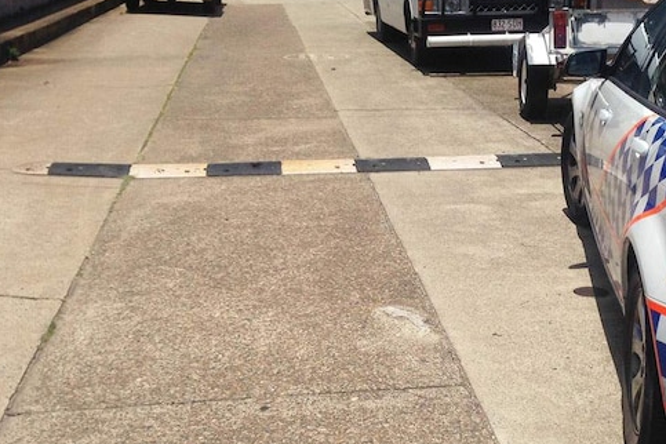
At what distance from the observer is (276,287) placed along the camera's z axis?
596 centimetres

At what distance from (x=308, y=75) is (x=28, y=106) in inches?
152

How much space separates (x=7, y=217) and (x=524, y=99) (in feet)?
17.3

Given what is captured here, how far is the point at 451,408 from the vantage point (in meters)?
4.43

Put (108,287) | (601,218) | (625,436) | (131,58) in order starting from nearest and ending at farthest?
(625,436) → (601,218) → (108,287) → (131,58)

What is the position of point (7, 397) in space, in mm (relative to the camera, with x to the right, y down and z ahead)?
(-1295, 702, 4710)

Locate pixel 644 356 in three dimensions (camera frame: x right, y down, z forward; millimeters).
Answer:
(1004, 434, 3648)

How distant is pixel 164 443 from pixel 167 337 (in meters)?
1.12

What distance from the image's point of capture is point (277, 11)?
83.0 ft

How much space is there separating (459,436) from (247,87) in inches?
373

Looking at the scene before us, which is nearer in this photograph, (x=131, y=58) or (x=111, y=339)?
(x=111, y=339)

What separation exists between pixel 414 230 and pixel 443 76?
746 centimetres

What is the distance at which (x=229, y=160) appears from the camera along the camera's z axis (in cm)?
909

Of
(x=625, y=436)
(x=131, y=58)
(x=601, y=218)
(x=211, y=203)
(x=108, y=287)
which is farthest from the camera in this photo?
(x=131, y=58)

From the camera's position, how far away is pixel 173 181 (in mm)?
8460

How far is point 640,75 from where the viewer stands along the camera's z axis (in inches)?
183

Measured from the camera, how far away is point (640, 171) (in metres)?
3.98

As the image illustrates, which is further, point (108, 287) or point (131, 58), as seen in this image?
point (131, 58)

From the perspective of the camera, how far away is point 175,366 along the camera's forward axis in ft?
16.2

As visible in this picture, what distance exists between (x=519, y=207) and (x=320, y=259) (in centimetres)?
169

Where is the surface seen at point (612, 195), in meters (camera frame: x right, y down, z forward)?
(1.11, -0.11, 4.49)

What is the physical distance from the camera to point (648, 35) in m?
4.85

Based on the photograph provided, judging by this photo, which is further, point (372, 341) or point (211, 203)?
point (211, 203)
